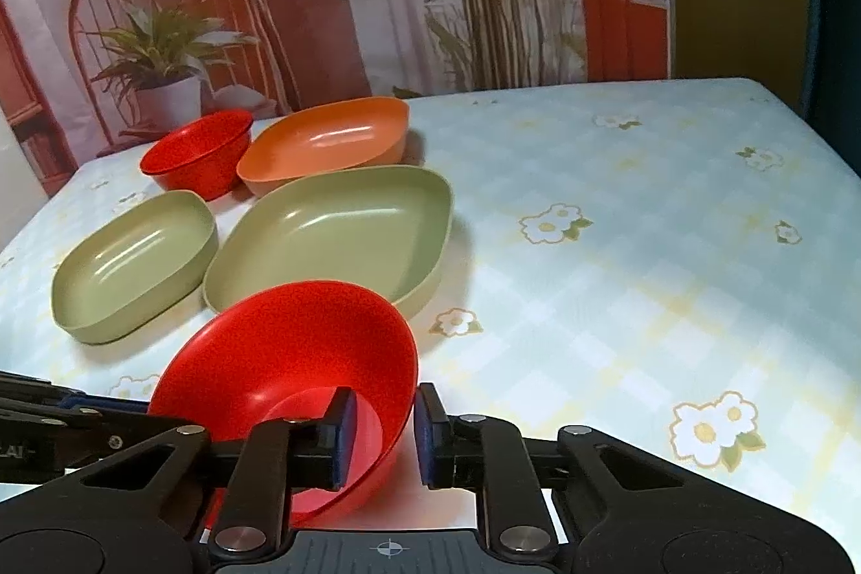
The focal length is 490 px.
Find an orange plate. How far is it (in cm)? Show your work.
Position in the image: (354, 133)
Edge pixels: (239, 162), (408, 122)
Span in pixels = √((408 - 239)² + (162 - 122)²) = 174 px
Real span ≈ 15.6 cm
Distance = focal length · real span / span in pixels = 490 · 15.6 / 174 = 43.9 cm
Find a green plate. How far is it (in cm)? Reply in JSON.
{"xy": [368, 226], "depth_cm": 32.6}
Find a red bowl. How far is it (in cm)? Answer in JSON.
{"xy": [199, 168], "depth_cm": 39.3}
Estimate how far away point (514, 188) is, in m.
0.338
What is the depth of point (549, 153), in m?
0.365
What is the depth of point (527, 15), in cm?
49.2
